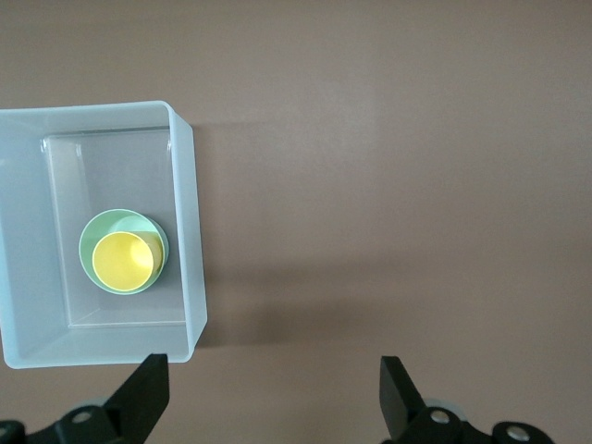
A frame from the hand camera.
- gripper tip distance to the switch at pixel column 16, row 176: Not in frame
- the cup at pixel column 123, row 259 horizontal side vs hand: Left
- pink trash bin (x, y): No pink trash bin in view
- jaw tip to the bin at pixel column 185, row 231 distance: 31.7 cm
